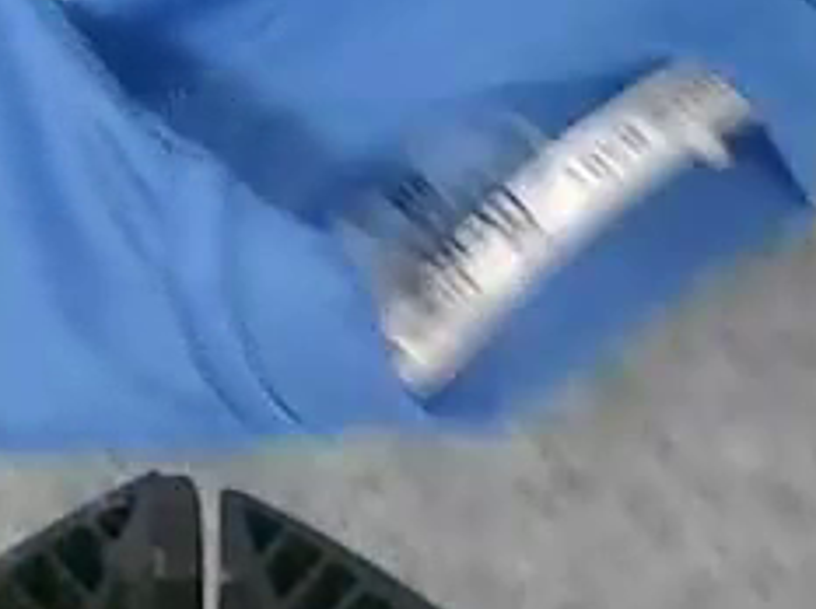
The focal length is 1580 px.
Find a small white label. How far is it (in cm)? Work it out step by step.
Position in the image: (681, 117)
Endpoints: (519, 169), (579, 246)
Size in the image = sqrt((579 - 519)^2 + (246 - 169)^2) = 98 px
Real size ≈ 1.4 cm
Depth = focal length * real size / size in the image = 1580 * 1.4 / 98 = 22.6 cm
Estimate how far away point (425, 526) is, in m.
0.236
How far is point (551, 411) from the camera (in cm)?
23.6
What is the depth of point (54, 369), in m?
0.205
